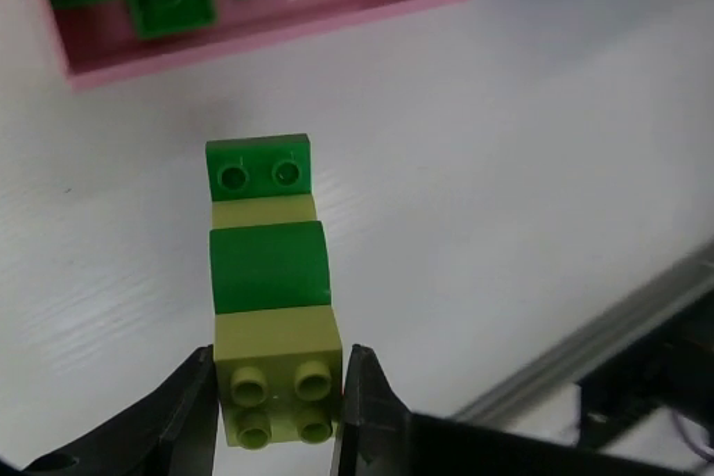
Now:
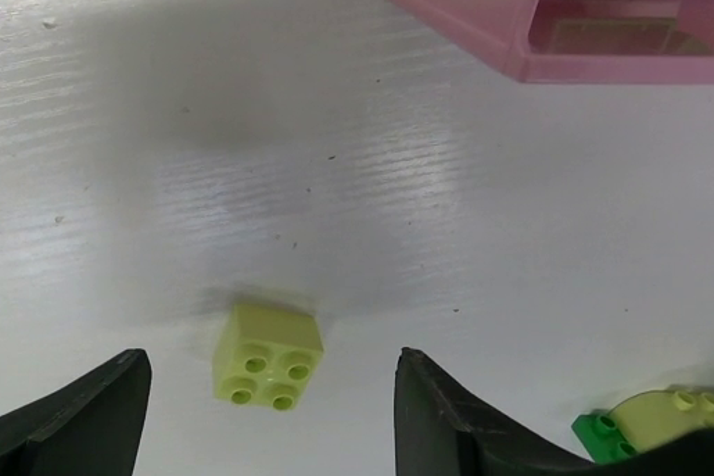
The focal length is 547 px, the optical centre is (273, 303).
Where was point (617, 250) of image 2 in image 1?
hidden
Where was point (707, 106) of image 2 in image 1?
[299, 86]
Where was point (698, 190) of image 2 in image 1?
[331, 140]
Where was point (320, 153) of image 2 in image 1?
[52, 191]
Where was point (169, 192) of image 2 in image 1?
out of view
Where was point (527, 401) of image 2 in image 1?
hidden
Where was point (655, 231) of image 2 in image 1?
[321, 174]
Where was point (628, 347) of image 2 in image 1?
[361, 263]
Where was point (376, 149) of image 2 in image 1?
[90, 176]
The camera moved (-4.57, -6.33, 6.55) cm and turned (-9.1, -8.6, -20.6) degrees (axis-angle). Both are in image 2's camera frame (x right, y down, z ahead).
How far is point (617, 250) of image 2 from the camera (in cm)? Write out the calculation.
Same point in image 1: hidden, so can't triangulate
Depth by eye ≈ 20.5 cm
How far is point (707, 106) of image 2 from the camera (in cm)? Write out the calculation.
Same point in image 1: (299, 86)
Lens distortion: small
Without the rotation = (299, 86) rotated by (9.1, 8.6, 20.6) degrees = (487, 13)
Parallax in x = 487 - 707 = -220 px
Pixels from centre = 487 - 273 = 214 px
Depth = (focal length · move right - pixels from centre · move ahead) / parallax = (547 · (-4.57) - 214 · 6.55) / (-220) = (-2499.79 - 1401.7) / (-220) = -3901.49 / (-220) = 17.7 cm
